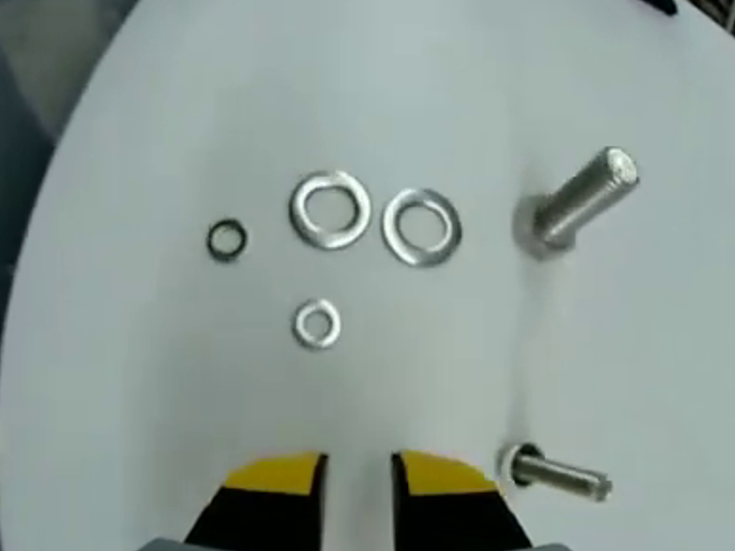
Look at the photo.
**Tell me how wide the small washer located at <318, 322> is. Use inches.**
0.7 inches

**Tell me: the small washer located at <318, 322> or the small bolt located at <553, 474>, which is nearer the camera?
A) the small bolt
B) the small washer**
A)

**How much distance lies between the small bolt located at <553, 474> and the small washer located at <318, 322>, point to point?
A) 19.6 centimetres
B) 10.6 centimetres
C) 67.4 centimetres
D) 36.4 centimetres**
B)

